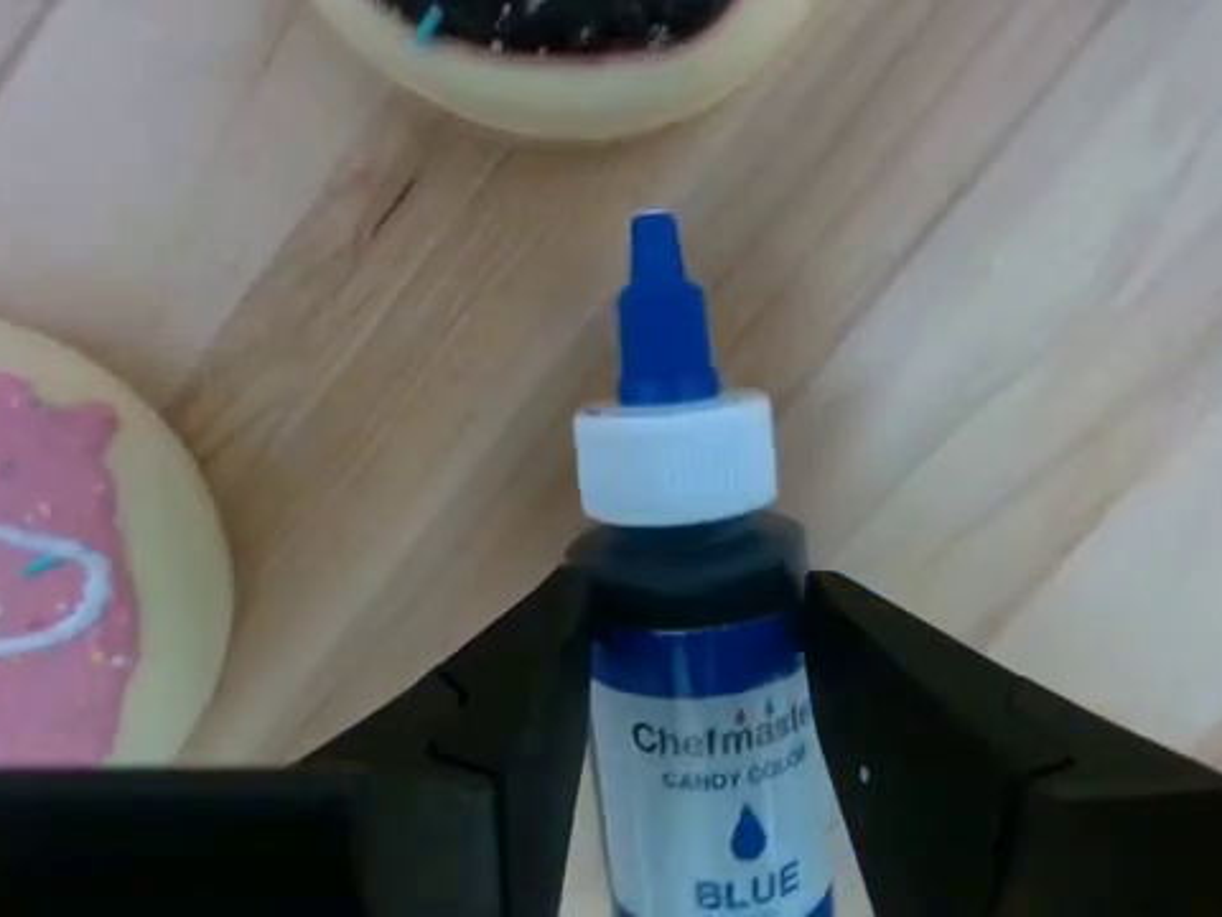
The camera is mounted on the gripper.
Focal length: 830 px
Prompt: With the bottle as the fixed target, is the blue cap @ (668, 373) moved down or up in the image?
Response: down

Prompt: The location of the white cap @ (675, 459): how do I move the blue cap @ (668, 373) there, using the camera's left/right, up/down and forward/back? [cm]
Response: right 0.1 cm; down 1.1 cm; back 0.4 cm

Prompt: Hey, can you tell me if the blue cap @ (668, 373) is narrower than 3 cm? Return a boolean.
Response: true

